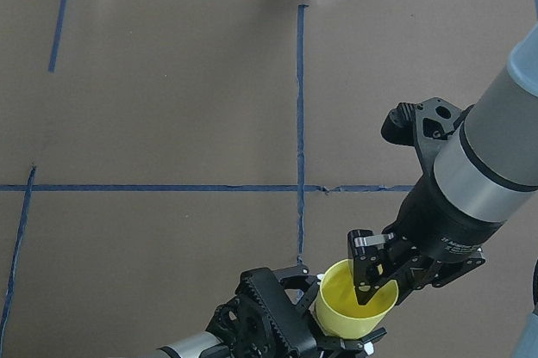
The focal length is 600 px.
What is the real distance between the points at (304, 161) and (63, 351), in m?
0.434
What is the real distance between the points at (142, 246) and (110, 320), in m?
0.114
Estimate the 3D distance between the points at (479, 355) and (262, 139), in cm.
45.2
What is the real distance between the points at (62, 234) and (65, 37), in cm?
35.2
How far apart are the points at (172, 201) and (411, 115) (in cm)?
48.1
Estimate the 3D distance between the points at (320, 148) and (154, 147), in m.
0.253
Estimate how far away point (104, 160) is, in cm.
90.8
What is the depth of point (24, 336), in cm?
81.9
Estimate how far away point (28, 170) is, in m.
0.899
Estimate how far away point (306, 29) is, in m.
1.000
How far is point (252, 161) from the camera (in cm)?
91.0
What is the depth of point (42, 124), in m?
0.933
